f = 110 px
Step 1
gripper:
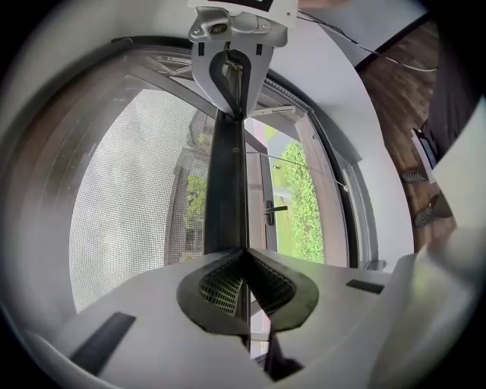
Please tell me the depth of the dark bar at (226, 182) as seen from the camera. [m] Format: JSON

{"result_m": 0.119}

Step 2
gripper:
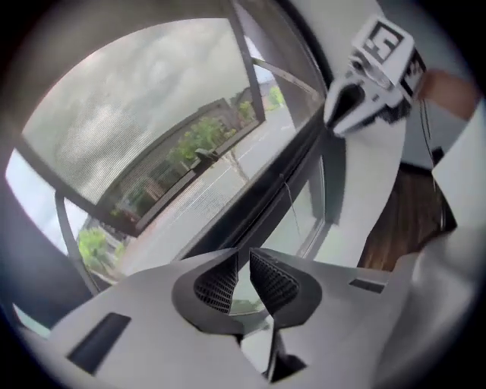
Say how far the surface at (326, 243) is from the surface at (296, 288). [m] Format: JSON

{"result_m": 0.993}

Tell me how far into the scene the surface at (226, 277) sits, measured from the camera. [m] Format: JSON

{"result_m": 0.083}

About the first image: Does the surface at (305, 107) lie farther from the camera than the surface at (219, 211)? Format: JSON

{"result": true}

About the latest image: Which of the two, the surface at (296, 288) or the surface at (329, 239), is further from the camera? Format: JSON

{"result": "surface at (329, 239)"}

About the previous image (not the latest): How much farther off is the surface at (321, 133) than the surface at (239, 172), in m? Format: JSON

{"result_m": 0.242}

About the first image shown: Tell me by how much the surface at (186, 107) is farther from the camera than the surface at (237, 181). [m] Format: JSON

{"result_m": 0.229}

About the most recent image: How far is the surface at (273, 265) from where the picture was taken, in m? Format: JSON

{"result_m": 0.070}

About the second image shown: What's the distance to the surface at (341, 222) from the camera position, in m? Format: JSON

{"result_m": 0.693}

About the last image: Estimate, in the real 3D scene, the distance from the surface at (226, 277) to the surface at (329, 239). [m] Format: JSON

{"result_m": 1.006}

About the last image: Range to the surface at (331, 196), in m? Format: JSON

{"result_m": 0.644}

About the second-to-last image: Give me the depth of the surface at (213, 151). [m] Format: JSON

{"result_m": 0.125}

